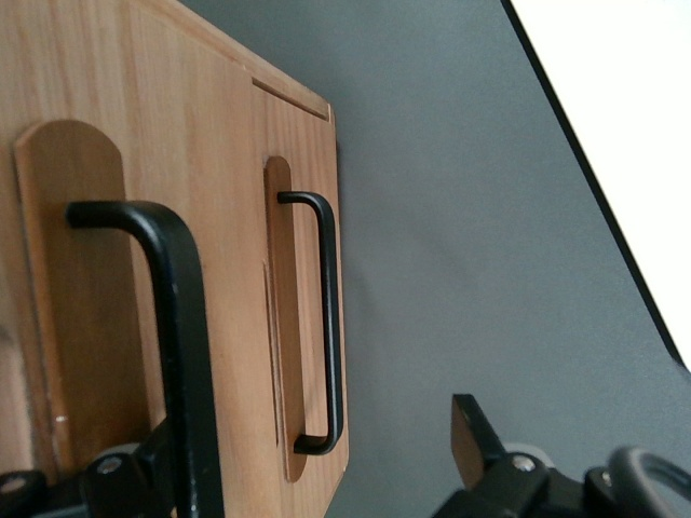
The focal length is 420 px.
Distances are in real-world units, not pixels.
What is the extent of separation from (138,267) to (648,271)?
0.34 meters

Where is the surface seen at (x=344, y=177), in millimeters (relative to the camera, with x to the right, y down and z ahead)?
(-5, -73, 369)

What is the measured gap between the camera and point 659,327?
0.31 m

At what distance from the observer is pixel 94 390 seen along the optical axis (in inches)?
4.54

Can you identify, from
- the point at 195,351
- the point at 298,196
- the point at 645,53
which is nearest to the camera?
the point at 195,351

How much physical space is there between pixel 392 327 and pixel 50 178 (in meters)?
0.30

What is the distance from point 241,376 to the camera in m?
0.19

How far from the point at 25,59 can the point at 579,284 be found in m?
0.35

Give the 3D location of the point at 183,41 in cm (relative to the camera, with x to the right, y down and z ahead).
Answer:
(-6.7, -8.7, 16.4)

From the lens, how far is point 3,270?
0.10m

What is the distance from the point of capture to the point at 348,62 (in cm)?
35.3

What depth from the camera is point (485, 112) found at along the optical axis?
32.8 centimetres

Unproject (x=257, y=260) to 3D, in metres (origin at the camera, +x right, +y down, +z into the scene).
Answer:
(-0.048, 0.001, 0.215)

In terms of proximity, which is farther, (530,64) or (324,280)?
(530,64)

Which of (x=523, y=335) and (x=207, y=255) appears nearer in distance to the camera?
(x=207, y=255)

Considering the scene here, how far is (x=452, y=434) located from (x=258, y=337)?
4.47 inches

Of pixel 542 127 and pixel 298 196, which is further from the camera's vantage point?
pixel 542 127

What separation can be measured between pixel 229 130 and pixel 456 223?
0.698ft

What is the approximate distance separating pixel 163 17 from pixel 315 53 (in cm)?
22.8

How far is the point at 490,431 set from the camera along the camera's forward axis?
0.370 feet

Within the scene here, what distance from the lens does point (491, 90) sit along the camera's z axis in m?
0.32

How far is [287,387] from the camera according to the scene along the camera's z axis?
0.24 metres

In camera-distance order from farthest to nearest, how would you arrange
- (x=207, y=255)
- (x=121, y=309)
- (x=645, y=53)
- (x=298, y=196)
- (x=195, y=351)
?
(x=645, y=53) > (x=298, y=196) > (x=207, y=255) > (x=121, y=309) > (x=195, y=351)
